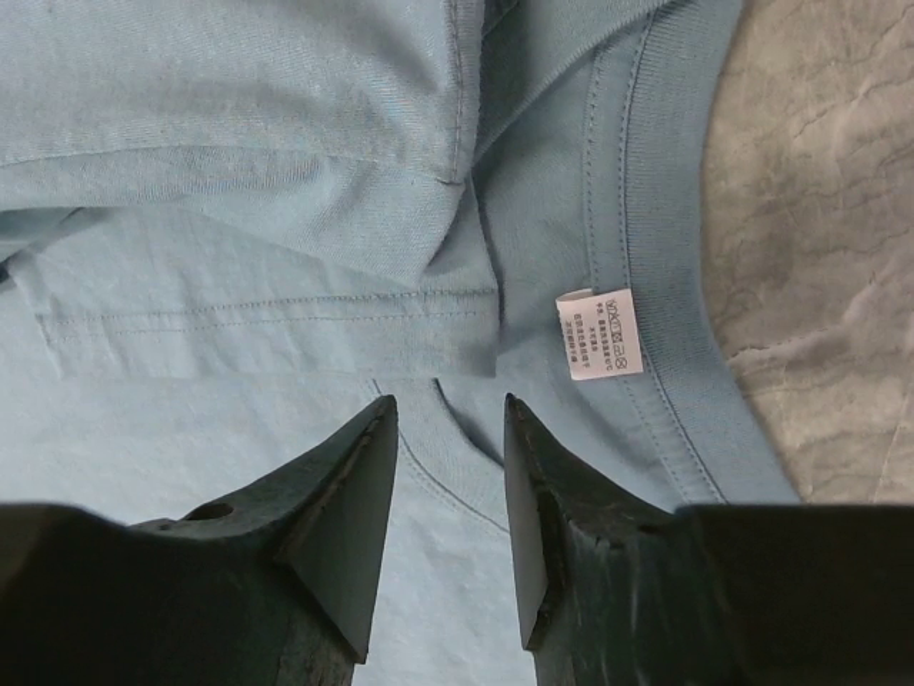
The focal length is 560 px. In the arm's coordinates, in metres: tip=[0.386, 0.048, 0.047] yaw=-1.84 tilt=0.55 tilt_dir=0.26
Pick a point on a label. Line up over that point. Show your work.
Label: at (597, 322)
Spot straight below the gripper: (484, 358)
Offset right in the image ≈ 0.035 m
Offset up in the image ≈ 0.017 m
Image right, in the arm's axes = (cos(yaw), sin(yaw)) = (cos(-1.84), sin(-1.84)) = (-0.266, -0.964)
Image up, in the arm's axes = (-sin(yaw), cos(yaw)) = (0.964, -0.266)
Move = offset right × image right + offset up × image up = 0.035 × (-0.266, -0.964) + 0.017 × (0.964, -0.266) = (0.007, -0.038) m
Target = tip + move = (0.386, 0.048) + (0.007, -0.038) = (0.393, 0.010) m
Length of the move = √(0.007² + (-0.038)²) = 0.039 m
Lined up to begin with (within 0.02 m)? 0.039 ≥ 0.02, so no
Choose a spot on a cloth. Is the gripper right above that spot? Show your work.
Cloth: at (306, 213)
Spot straight below the gripper: (484, 358)
Offset right in the image ≈ -0.040 m
Offset up in the image ≈ 0.048 m
Image right, in the arm's axes = (cos(yaw), sin(yaw)) = (cos(-1.84), sin(-1.84)) = (-0.266, -0.964)
Image up, in the arm's axes = (-sin(yaw), cos(yaw)) = (0.964, -0.266)
Move = offset right × image right + offset up × image up = -0.040 × (-0.266, -0.964) + 0.048 × (0.964, -0.266) = (0.057, 0.026) m
Target = tip + move = (0.386, 0.048) + (0.057, 0.026) = (0.443, 0.074) m
Length of the move = √(0.057² + 0.026²) = 0.063 m
Lined up (within 0.02 m)? 0.063 ≥ 0.02, so no
